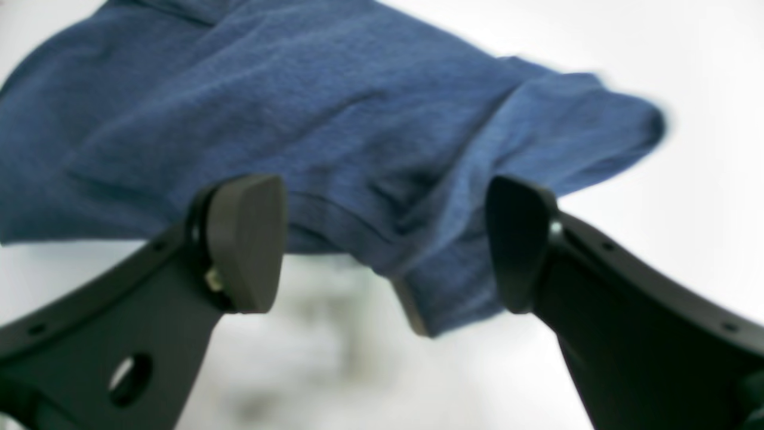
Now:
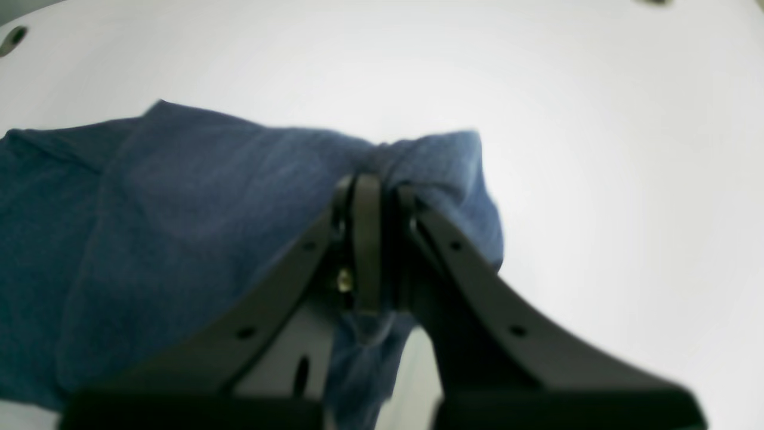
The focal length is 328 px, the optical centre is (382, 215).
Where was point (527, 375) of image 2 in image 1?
on the gripper
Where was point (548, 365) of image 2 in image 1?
on the gripper
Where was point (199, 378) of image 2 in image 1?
on the gripper
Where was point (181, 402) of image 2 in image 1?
on the gripper
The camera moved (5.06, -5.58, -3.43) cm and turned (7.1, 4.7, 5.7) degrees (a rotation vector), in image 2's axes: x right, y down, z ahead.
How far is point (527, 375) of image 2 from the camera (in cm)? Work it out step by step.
Same point in image 1: it moves with the camera, so can't triangulate
Depth by eye ≈ 4.9 cm
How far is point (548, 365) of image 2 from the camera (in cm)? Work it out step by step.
Same point in image 1: it moves with the camera, so can't triangulate
Depth by eye ≈ 5.0 cm
